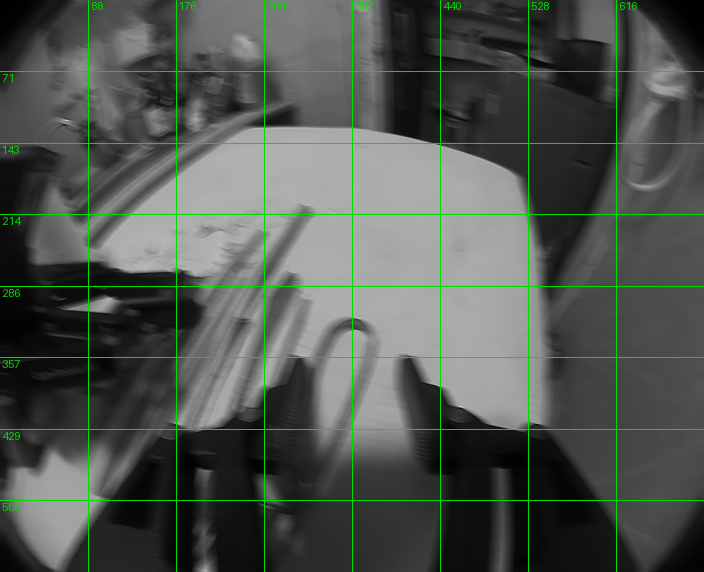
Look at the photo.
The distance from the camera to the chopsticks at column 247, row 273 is 181 mm.
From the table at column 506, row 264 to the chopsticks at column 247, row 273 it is 183 mm.
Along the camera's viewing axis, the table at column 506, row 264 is 167 mm out.
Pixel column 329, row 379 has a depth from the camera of 127 mm.
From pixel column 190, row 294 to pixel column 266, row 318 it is 70 mm.
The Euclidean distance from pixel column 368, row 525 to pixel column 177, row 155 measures 622 mm.
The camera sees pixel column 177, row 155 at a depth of 418 mm.
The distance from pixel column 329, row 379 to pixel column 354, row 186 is 181 mm.
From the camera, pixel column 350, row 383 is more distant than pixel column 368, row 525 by 45 mm.
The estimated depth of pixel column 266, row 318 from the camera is 154 mm.
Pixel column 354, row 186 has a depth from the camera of 238 mm.
